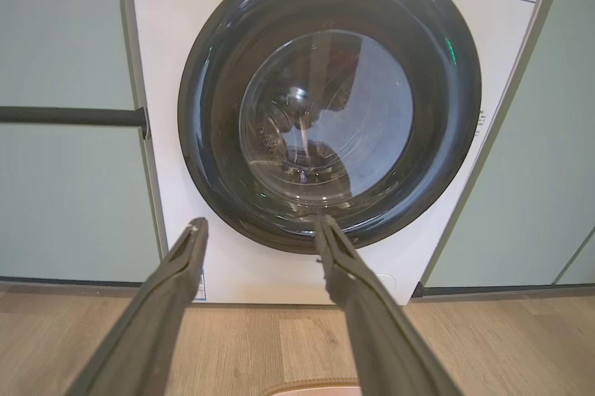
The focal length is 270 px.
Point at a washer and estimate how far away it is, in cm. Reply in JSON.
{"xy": [325, 98], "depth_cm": 46.2}
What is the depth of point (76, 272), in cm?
63.2
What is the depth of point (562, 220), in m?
0.625
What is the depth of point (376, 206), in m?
0.520
